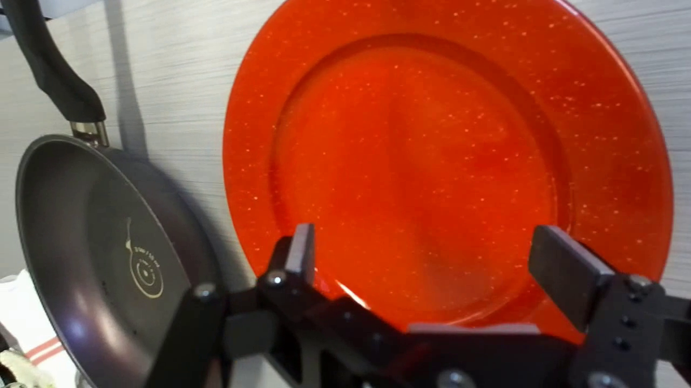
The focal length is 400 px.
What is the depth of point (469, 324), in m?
0.238
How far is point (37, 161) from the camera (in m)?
0.404
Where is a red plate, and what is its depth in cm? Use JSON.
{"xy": [442, 124], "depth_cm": 21.9}
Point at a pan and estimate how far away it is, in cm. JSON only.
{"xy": [119, 254], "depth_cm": 46.5}
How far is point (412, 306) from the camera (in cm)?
26.0
